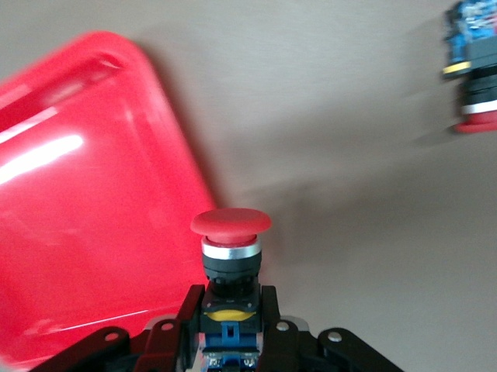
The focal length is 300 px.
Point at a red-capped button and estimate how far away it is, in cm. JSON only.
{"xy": [225, 225], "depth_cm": 13.4}
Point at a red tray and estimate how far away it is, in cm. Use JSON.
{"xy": [102, 186], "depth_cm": 27.2}
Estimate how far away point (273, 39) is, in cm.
21.0
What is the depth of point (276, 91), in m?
0.221
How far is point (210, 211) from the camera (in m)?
0.152
